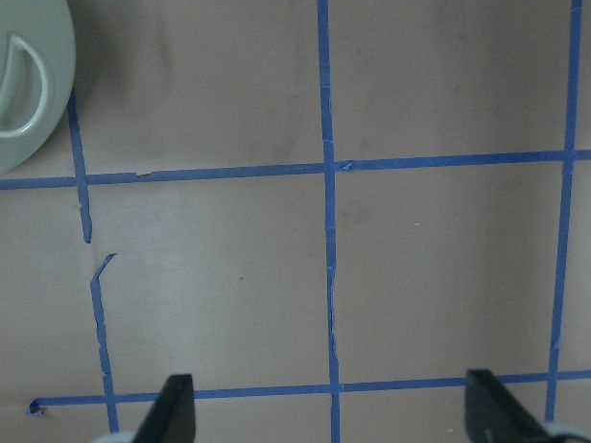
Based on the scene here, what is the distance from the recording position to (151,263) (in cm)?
45.4

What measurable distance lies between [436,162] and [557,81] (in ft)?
0.449

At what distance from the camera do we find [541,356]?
1.580ft

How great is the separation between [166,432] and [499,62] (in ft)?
1.417

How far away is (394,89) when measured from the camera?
16.68 inches

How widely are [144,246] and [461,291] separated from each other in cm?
33.0

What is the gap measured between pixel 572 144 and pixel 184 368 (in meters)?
0.457

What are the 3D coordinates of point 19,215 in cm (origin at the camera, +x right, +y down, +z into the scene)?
(-27.5, -0.6, 44.2)

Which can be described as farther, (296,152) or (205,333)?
(205,333)

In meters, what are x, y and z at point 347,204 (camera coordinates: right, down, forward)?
(0.052, -0.017, 0.445)

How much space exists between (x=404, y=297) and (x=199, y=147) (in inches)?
10.20

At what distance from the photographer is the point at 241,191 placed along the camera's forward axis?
441mm

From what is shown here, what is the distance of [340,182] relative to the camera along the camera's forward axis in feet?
1.446

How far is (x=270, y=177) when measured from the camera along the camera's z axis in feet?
1.439

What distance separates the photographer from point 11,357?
1.546 ft

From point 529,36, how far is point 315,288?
0.316m

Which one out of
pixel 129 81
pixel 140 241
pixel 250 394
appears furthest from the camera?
pixel 250 394

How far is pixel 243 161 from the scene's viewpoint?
43.5 centimetres

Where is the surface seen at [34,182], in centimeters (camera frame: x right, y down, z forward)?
(-25.7, -3.8, 43.6)

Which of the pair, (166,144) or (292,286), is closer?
(166,144)

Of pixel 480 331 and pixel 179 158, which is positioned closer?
pixel 179 158

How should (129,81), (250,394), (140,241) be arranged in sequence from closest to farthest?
(129,81) < (140,241) < (250,394)

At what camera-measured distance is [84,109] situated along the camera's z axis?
423 millimetres
